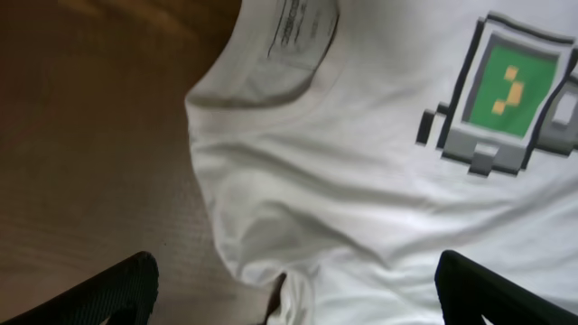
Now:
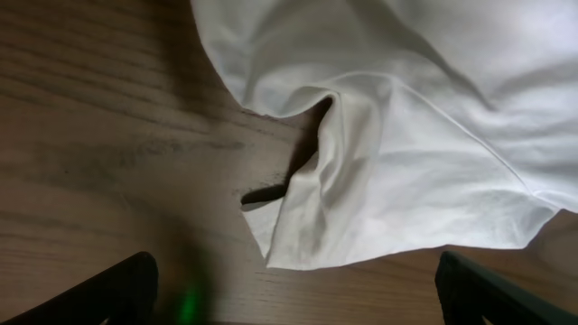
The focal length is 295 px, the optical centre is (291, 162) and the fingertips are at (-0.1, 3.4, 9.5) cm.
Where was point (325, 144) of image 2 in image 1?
[285, 299]
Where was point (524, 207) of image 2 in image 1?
out of view
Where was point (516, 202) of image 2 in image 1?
out of view
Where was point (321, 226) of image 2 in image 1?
out of view
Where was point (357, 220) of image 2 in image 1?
out of view
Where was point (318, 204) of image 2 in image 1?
out of view
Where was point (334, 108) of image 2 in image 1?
[287, 279]
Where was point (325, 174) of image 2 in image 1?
[287, 317]
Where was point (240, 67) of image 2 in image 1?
[235, 256]
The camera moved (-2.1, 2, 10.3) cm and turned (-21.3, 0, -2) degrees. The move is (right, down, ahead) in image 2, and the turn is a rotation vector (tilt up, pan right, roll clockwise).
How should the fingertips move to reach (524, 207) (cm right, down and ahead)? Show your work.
In image 1: out of view, so can't triangulate
Estimated depth ≈ 17.1 cm
Right of the camera ≈ 13.7 cm
Down from the camera ≈ 2.6 cm
From the fingertips = (right, down, depth) - fingertips = (13.7, 2.6, 17.1) - (-0.1, 3.4, 9.5) = (13.8, -0.8, 7.6) cm
Between the fingers? no
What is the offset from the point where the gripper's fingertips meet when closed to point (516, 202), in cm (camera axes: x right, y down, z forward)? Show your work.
In image 1: out of view, so can't triangulate
Estimated depth ≈ 16.9 cm
Right of the camera ≈ 13.1 cm
Down from the camera ≈ 2.3 cm
From the fingertips = (right, down, depth) - fingertips = (13.1, 2.3, 16.9) - (-0.1, 3.4, 9.5) = (13.2, -1.1, 7.4) cm
Between the fingers? no
